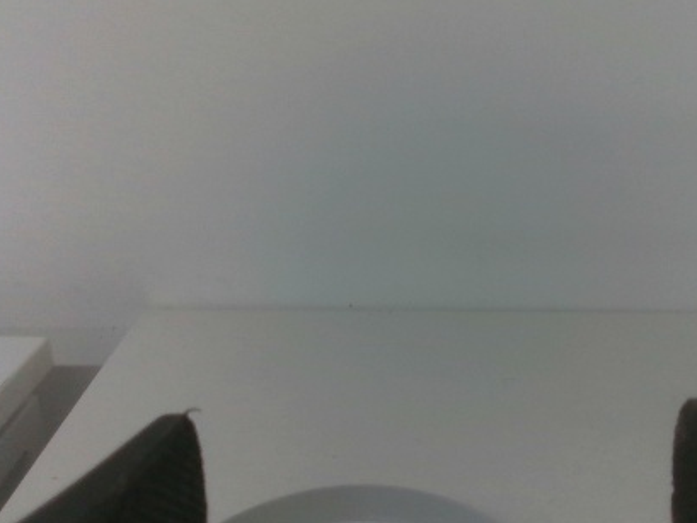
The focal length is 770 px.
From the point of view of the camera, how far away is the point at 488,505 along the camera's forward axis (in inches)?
16.49

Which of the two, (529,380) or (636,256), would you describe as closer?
(529,380)

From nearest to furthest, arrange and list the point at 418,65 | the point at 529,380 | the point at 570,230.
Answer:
the point at 529,380 → the point at 418,65 → the point at 570,230

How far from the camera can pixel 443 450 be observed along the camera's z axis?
0.468m

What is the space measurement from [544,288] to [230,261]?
10.44 inches

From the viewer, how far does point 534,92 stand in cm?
58.0

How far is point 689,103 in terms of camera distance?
57.3cm

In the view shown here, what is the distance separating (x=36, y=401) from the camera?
1.957ft

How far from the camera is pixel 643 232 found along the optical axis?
0.617 m

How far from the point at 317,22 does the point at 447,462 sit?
0.328 metres

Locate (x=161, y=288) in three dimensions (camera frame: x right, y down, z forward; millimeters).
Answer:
(-158, 23, 673)

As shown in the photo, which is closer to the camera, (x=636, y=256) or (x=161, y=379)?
(x=161, y=379)

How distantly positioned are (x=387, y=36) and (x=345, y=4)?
0.125ft

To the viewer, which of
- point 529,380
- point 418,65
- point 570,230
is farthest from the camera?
point 570,230

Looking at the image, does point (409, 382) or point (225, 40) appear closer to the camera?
point (409, 382)

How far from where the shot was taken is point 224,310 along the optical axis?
666mm

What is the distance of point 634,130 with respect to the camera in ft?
1.917

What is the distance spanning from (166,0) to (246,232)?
0.185m

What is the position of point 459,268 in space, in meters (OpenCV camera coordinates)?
(0.093, 0.006, 0.642)

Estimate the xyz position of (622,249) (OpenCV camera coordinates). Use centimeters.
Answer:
(22.7, -1.0, 62.4)

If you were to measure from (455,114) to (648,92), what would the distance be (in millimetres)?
147

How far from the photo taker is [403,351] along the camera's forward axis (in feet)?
1.924

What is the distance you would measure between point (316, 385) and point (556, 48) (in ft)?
0.996
